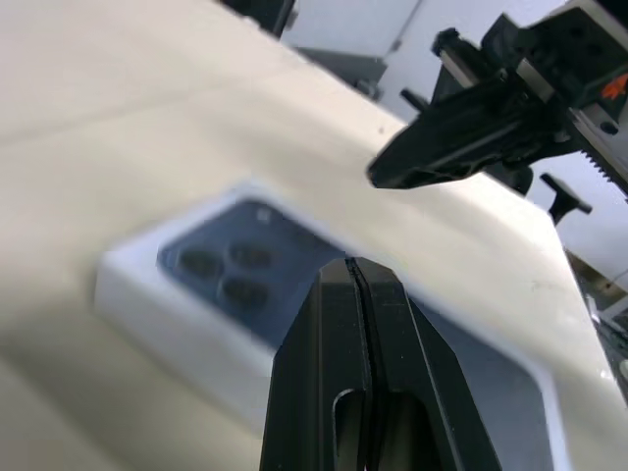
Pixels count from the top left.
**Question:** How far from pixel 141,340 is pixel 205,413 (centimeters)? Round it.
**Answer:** 3

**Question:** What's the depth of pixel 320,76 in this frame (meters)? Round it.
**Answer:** 0.52

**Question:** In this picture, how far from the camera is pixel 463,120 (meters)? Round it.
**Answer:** 0.16

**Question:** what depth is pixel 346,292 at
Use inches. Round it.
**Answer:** 3

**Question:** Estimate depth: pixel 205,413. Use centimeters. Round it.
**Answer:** 13

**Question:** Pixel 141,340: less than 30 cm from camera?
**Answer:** Yes

